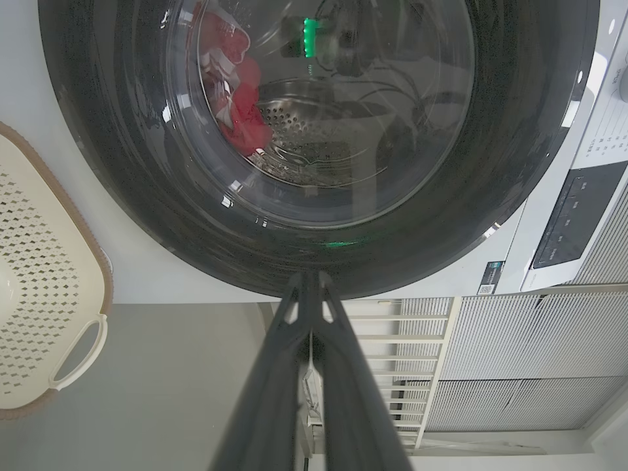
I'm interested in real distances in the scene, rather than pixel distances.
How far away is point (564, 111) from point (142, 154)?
410 millimetres

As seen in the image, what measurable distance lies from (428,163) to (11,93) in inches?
18.79

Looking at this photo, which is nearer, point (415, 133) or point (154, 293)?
point (415, 133)

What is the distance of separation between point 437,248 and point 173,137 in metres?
0.323

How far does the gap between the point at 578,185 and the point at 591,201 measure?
39 mm

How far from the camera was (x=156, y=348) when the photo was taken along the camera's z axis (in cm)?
82.3

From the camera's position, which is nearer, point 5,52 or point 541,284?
point 5,52

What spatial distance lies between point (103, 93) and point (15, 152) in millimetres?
149

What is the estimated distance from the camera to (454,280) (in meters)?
0.463

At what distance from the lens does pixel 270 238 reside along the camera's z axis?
401mm

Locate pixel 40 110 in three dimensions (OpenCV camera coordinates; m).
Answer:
(-0.310, -0.141, 0.341)

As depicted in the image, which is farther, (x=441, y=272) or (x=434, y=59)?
(x=441, y=272)

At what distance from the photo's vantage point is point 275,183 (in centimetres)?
42.1

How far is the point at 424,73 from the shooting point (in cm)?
32.4

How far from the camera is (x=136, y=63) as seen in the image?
0.938 feet

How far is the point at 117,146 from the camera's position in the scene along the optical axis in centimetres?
32.5

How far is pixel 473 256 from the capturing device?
43.7 centimetres

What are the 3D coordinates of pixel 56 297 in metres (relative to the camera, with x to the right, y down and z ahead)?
(-0.368, 0.090, 0.442)

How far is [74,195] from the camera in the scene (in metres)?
0.406

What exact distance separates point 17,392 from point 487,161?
57.1 cm

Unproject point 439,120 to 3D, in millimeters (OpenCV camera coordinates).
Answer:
(134, -123, 340)
